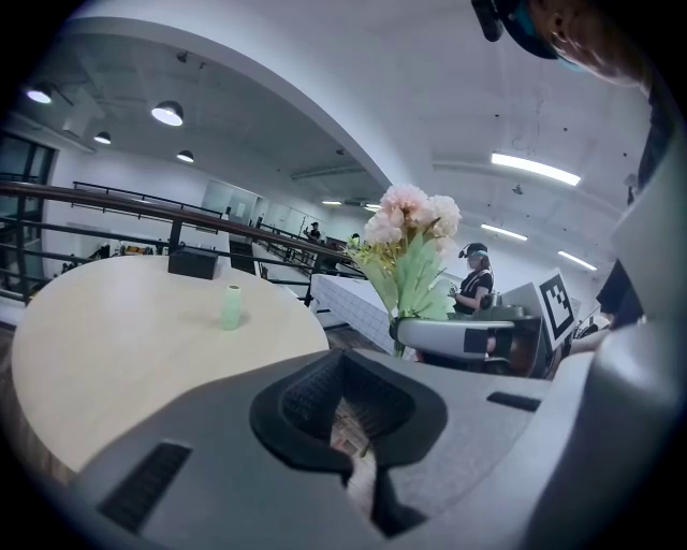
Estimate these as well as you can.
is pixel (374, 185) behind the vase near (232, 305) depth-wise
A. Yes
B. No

A.

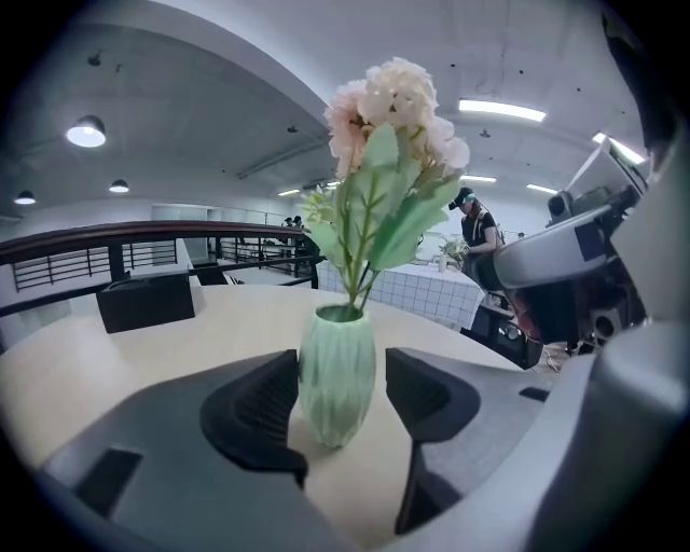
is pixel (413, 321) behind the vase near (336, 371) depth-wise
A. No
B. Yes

B.

